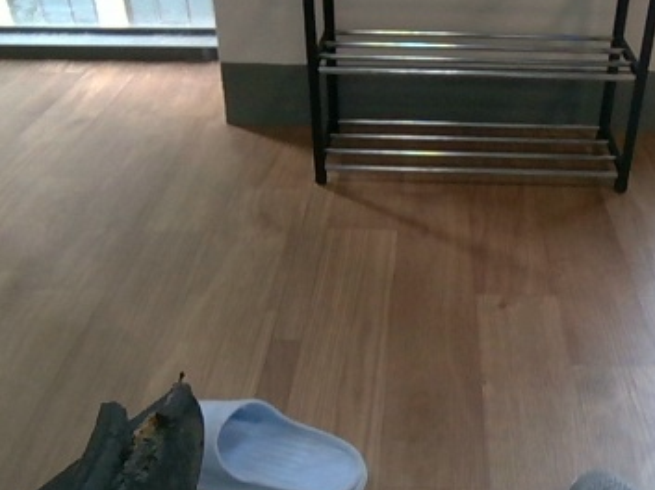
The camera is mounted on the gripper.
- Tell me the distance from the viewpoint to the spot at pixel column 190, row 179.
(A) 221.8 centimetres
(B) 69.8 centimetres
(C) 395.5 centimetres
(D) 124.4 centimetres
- (D) 124.4 centimetres
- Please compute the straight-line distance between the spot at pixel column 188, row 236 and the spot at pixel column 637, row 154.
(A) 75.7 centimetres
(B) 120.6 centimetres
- (A) 75.7 centimetres
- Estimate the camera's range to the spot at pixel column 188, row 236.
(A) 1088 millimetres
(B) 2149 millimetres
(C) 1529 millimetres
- (A) 1088 millimetres
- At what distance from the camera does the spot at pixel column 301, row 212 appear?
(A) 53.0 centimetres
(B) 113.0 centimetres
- (B) 113.0 centimetres
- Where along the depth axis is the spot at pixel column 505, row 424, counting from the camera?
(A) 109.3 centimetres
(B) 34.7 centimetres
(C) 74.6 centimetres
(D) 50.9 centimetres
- (C) 74.6 centimetres
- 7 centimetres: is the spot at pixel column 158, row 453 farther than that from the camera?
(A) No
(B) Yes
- (B) Yes
